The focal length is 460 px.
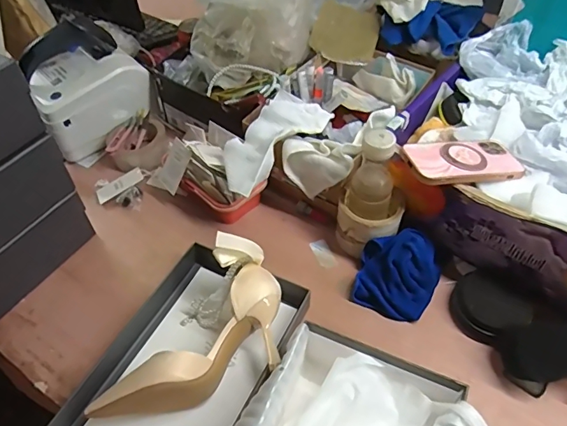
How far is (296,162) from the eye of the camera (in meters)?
0.66

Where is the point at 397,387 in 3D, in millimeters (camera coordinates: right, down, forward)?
(119, 182, 481)

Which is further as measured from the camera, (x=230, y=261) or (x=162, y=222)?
(x=162, y=222)

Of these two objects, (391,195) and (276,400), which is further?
(391,195)

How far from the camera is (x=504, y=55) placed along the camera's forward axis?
2.299 feet

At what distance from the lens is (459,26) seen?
772 mm

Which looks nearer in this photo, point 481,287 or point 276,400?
point 276,400

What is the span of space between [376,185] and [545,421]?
1.087 ft

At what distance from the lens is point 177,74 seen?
0.81 metres

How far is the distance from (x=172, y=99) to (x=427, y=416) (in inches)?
25.91

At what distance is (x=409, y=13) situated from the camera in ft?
2.57

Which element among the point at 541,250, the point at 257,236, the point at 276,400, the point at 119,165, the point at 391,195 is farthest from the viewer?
the point at 119,165

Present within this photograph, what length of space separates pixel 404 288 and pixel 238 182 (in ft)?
0.84

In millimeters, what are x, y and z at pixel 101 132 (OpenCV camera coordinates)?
(-318, -140, 805)

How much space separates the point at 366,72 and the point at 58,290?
61.6 cm

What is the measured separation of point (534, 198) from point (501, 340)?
17.4cm

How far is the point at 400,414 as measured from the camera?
1.541 ft

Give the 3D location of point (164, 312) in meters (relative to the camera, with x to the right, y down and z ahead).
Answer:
(-0.159, 0.132, 0.611)

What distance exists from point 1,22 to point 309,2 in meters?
0.54

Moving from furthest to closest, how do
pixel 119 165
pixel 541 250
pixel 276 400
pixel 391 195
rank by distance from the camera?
pixel 119 165, pixel 391 195, pixel 541 250, pixel 276 400

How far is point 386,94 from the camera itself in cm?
78.6

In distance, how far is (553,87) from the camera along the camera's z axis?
640 millimetres

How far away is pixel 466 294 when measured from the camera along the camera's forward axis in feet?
1.95
